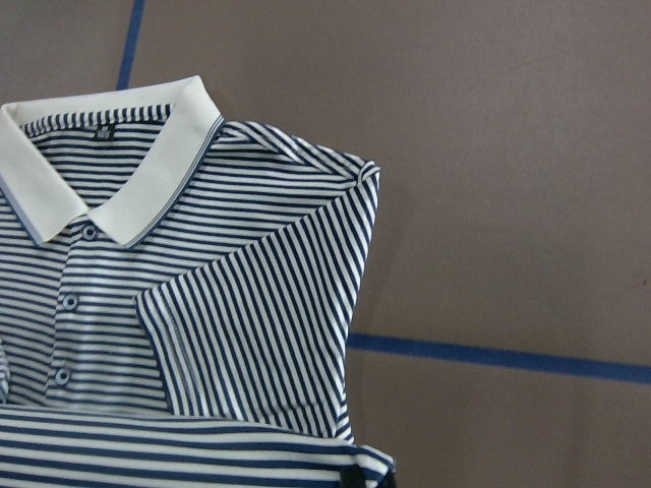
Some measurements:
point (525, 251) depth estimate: 287mm
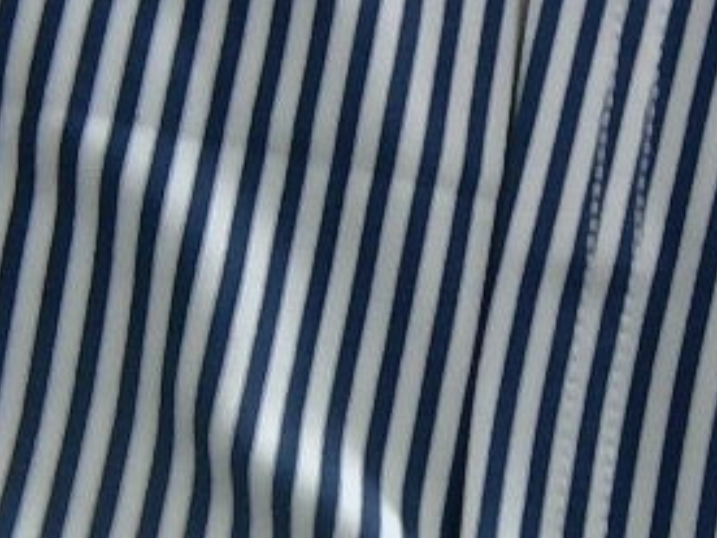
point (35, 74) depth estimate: 175mm
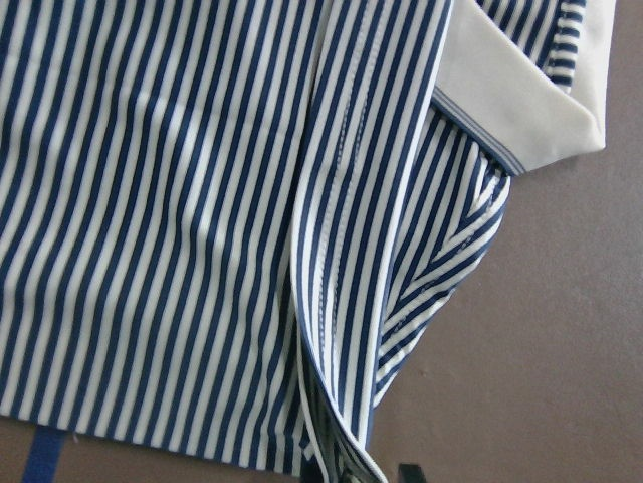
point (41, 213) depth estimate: 159mm
